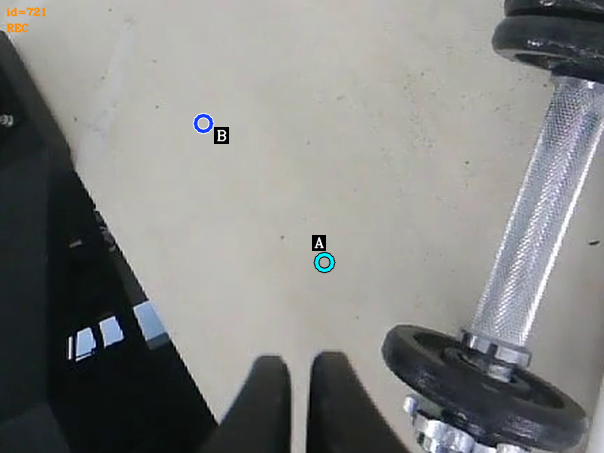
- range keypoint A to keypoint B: 124 mm
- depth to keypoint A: 404 mm
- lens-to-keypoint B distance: 445 mm
